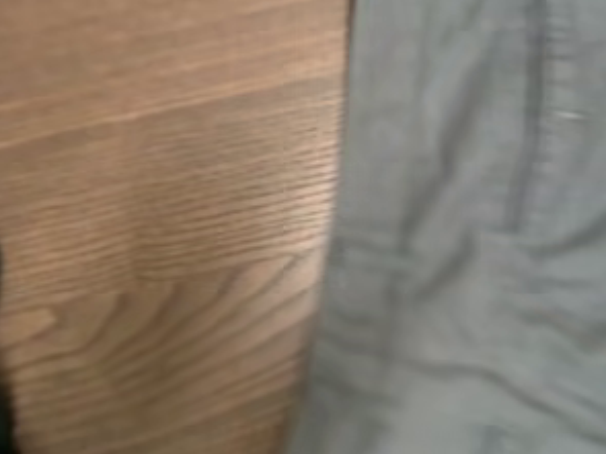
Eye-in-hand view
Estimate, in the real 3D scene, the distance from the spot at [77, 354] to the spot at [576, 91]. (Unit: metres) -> Around 0.307 metres
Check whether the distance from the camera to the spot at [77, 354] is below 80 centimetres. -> Yes
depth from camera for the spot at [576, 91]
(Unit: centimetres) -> Around 36.4 centimetres
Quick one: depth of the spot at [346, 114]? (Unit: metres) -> Around 0.366 metres
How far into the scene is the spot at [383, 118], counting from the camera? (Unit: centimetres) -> Around 36.5 centimetres
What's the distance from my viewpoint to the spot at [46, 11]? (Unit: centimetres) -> Around 37.2 centimetres
